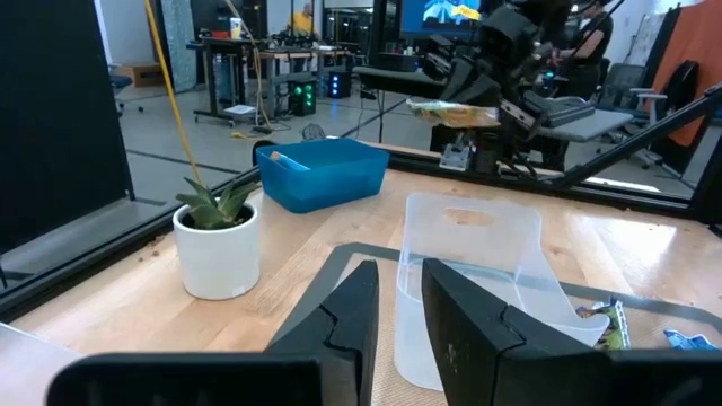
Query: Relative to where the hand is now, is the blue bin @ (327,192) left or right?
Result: left
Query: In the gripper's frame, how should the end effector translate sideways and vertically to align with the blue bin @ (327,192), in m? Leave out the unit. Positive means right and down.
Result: [-0.065, 0.109]
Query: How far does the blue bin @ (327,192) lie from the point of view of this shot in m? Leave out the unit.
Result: 0.539
